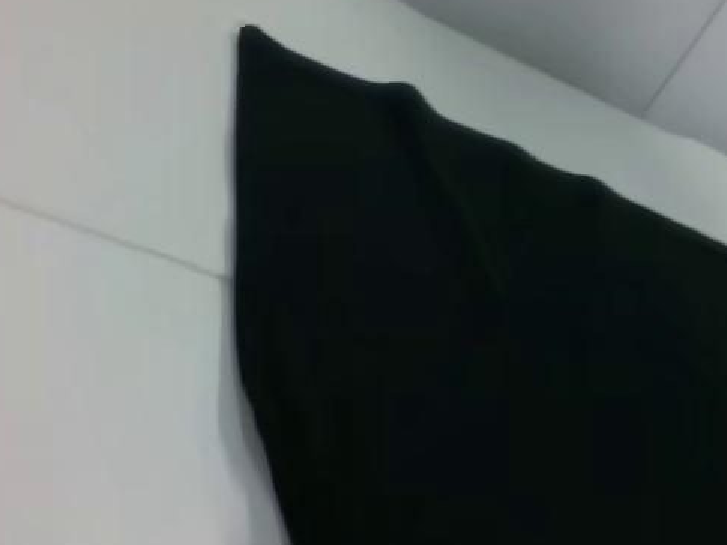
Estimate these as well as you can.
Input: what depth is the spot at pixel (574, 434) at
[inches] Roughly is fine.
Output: 15 in
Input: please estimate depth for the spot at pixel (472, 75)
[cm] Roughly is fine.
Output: 80 cm
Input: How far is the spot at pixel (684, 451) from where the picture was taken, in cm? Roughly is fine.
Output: 42 cm
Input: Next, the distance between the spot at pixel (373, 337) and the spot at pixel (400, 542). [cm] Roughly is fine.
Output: 10 cm
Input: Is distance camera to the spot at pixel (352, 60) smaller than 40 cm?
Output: no
